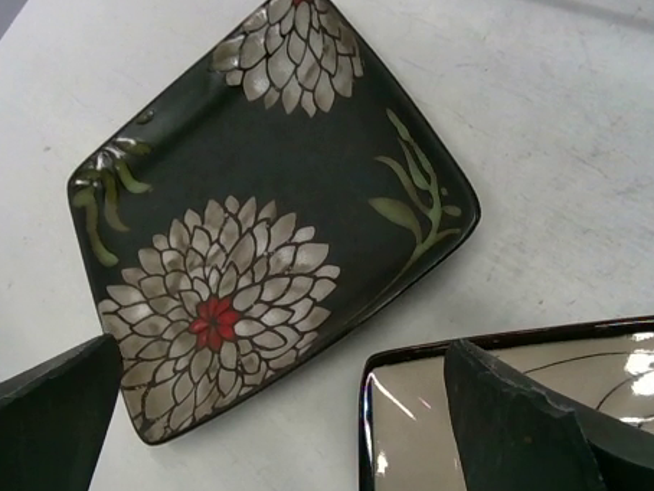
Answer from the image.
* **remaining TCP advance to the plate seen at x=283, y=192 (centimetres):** 14.5
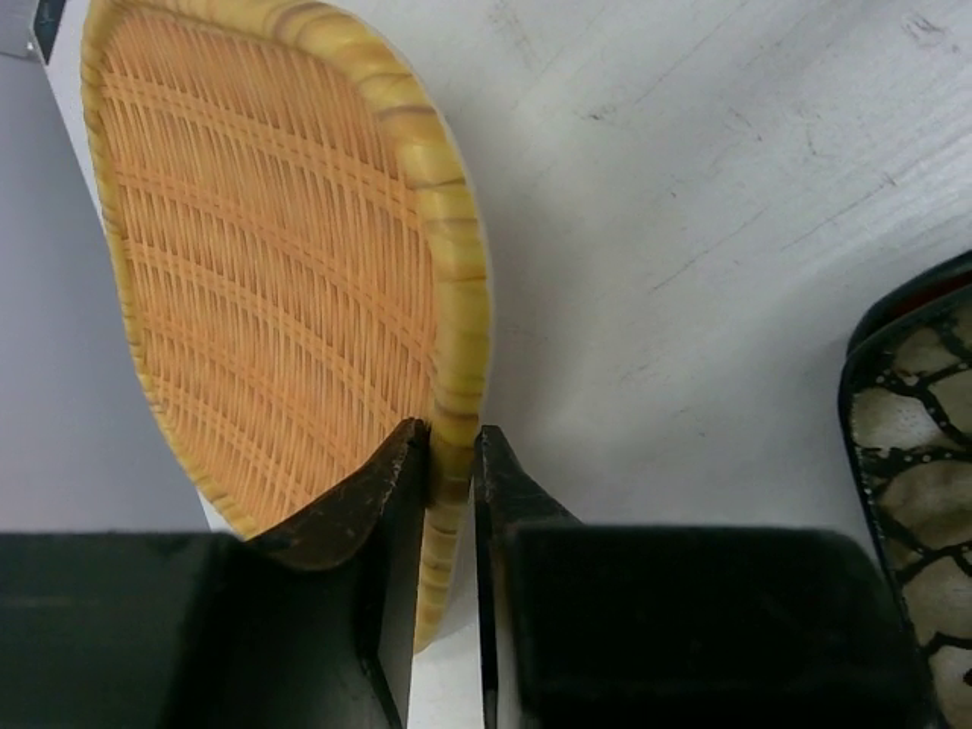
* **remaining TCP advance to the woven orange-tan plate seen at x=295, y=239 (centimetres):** 6.7
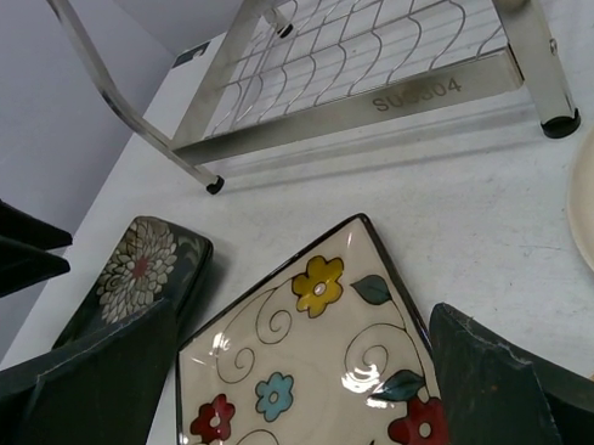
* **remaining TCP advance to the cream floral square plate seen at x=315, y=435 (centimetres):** 2.4
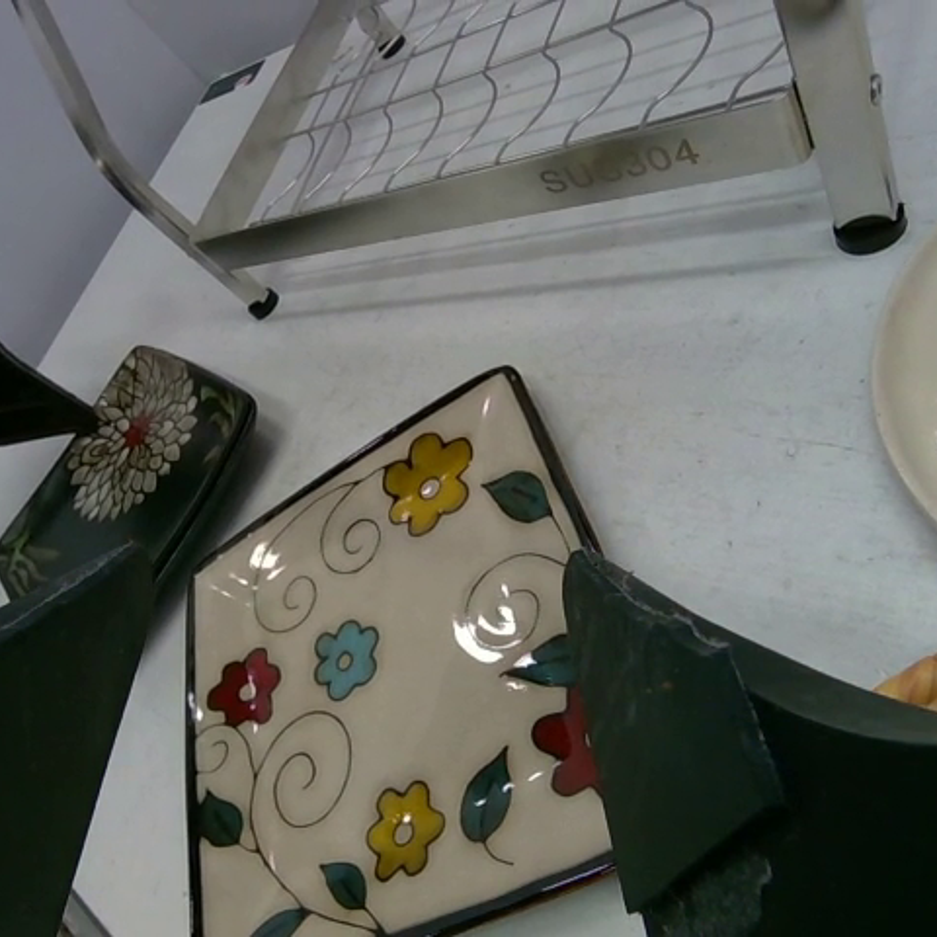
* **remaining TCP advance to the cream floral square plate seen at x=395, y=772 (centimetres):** 1.7
